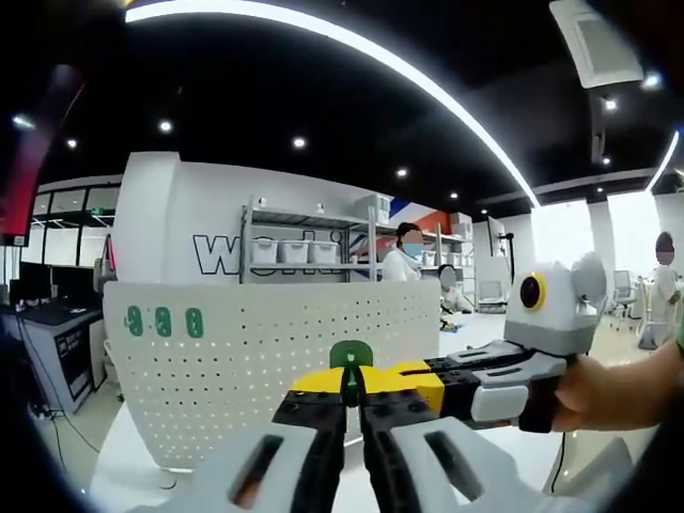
Ranking the surface at (485,185) and the white perforated mounting plate at (246,363) by distance from the camera, which comes out farther? Reply in plain English.
Answer: Probably the surface at (485,185).
Ranking the surface at (313,273) and the surface at (190,253) by distance from the camera, which comes out farther? Reply in plain English.
Answer: Probably the surface at (313,273).
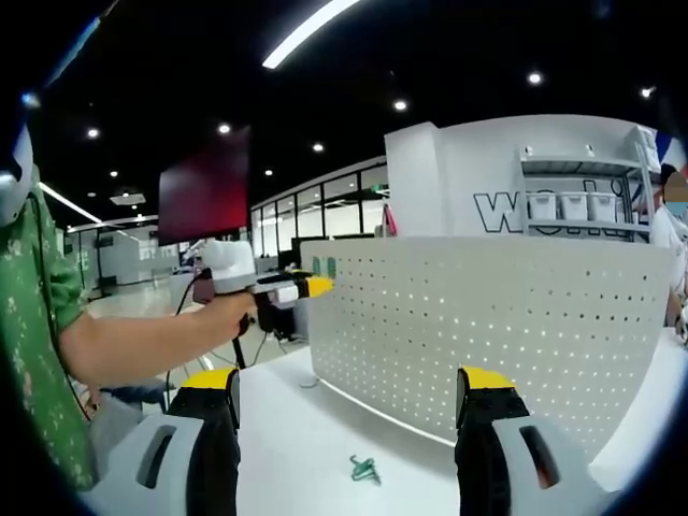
Ranking the white table at (302,429) and the surface at (439,172) by distance from the camera, which comes out farther? Reply in plain English.
Answer: Probably the surface at (439,172).
Ranking the surface at (419,213) and the surface at (525,360) by distance from the camera, which comes out farther? Reply in plain English.
Answer: Probably the surface at (419,213).
